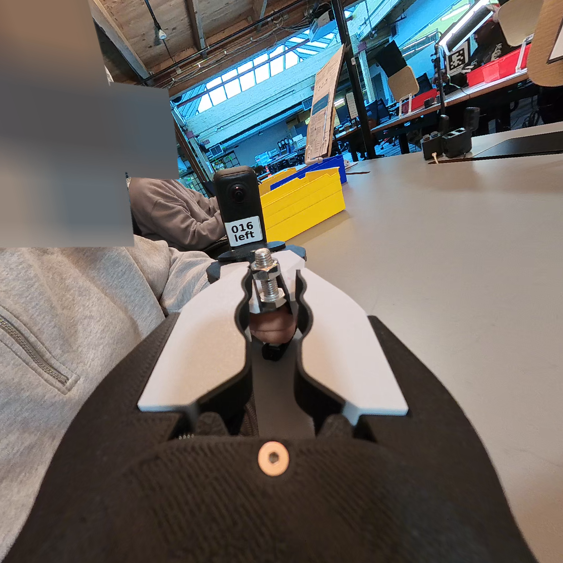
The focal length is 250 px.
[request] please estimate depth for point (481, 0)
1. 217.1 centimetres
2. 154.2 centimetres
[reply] 2. 154.2 centimetres
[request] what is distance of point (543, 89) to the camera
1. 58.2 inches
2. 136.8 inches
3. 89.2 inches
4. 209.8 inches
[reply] 1. 58.2 inches
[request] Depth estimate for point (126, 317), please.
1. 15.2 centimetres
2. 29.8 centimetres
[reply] 2. 29.8 centimetres
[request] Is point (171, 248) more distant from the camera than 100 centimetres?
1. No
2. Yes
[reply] 1. No
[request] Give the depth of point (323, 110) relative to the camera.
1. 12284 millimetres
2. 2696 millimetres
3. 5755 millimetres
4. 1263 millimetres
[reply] 4. 1263 millimetres
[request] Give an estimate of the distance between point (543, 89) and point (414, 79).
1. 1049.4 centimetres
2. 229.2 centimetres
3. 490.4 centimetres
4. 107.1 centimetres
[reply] 4. 107.1 centimetres
